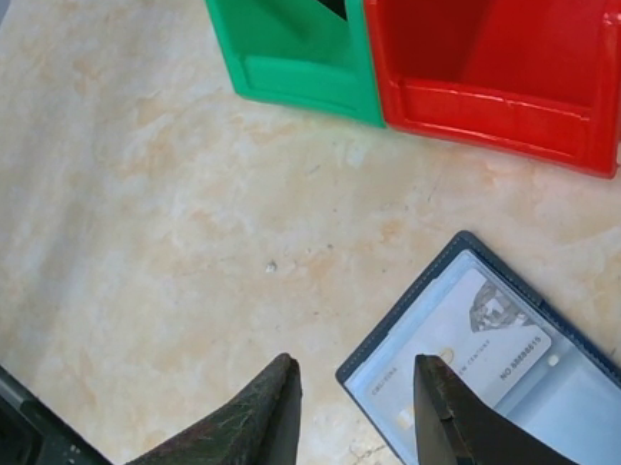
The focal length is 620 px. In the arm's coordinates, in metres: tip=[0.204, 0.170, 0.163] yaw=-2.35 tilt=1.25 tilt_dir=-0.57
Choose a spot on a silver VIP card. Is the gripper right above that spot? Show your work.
Silver VIP card: pixel (470, 318)
Going straight down, the gripper lands at: (546, 419)
Gap right in the image ≈ -0.029 m
Gap up in the image ≈ 0.048 m
Image right, in the arm's axes = (cos(yaw), sin(yaw)) = (cos(-2.35), sin(-2.35)) = (-0.703, -0.711)
Image up, in the arm's axes = (-sin(yaw), cos(yaw)) = (0.711, -0.703)
Move = gap right × image right + gap up × image up = -0.029 × (-0.703, -0.711) + 0.048 × (0.711, -0.703) = (0.055, -0.013) m
Goal = tip + move = (0.204, 0.170) + (0.055, -0.013) = (0.259, 0.157) m
Distance to move = √(0.055² + (-0.013)²) = 0.057 m
Lined up (within 0.02 m)? 0.057 ≥ 0.02, so no
